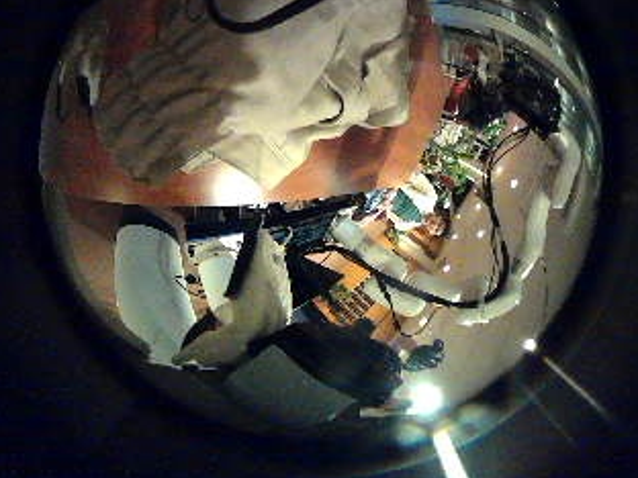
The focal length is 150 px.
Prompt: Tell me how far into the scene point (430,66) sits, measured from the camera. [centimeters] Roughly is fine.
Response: about 20 cm

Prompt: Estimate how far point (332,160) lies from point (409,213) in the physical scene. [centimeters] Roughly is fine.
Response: about 130 cm

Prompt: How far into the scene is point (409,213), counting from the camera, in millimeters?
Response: about 1288 mm

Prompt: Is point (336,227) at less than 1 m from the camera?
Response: yes

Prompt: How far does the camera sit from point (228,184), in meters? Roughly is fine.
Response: about 0.17 m

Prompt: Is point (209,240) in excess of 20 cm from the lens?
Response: yes

